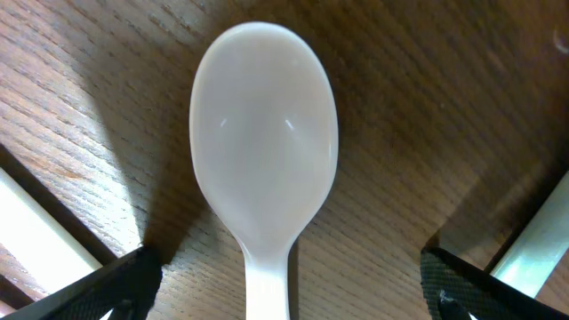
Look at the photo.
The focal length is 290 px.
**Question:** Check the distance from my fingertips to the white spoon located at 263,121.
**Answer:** 51mm

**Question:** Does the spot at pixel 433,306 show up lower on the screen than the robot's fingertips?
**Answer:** yes

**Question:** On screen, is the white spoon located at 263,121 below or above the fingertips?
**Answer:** above

